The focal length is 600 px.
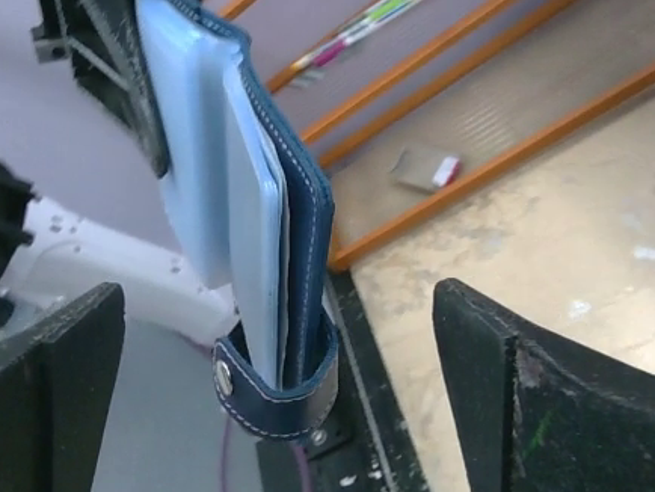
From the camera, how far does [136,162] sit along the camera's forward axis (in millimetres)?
756

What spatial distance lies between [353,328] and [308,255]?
1.708ft

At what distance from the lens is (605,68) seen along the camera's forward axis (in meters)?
0.617

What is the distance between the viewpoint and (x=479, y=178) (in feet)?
2.033

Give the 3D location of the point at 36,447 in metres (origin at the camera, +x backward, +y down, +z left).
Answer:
(-0.094, 0.033, 0.048)

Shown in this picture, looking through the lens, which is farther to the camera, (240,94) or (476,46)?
(476,46)

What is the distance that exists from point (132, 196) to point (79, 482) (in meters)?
0.723

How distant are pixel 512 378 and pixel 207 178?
12.3cm

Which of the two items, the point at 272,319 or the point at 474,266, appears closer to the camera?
the point at 272,319

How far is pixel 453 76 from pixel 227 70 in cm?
60.7

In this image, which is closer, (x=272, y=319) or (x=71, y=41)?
(x=272, y=319)

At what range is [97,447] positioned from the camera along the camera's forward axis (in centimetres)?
12.5

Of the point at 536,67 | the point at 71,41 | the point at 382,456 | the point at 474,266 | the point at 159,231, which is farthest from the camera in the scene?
the point at 159,231

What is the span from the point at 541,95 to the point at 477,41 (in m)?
0.113

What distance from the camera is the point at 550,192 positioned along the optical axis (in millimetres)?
585

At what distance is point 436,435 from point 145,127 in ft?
1.347

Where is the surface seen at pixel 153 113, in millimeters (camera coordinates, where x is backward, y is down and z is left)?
(-214, -49, 65)

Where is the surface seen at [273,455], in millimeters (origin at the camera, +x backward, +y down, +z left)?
(-612, 214, 56)

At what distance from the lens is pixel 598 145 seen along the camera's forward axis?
0.580 metres

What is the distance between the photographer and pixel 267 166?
134 mm

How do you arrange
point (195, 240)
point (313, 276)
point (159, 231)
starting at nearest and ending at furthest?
point (313, 276)
point (195, 240)
point (159, 231)

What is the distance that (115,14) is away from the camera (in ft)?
0.692

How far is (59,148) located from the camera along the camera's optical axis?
0.716 meters
